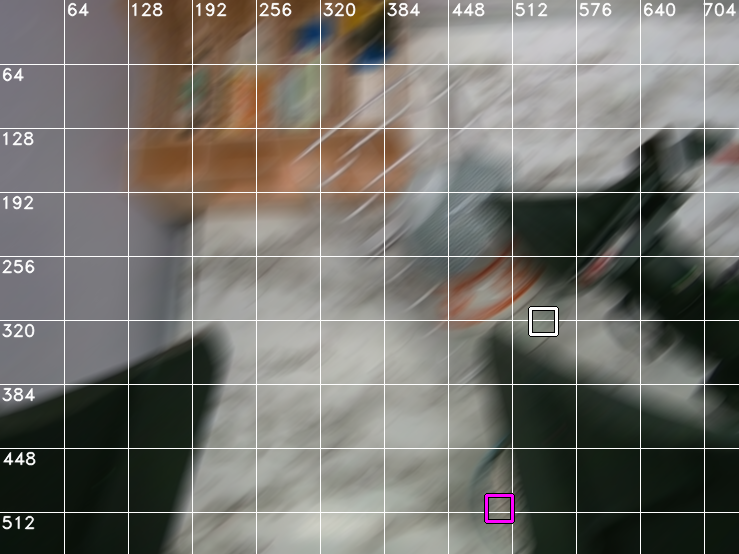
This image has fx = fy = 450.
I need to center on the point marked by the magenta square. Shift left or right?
right

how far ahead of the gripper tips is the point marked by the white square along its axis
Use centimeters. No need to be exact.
15 cm

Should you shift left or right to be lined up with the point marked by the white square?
right

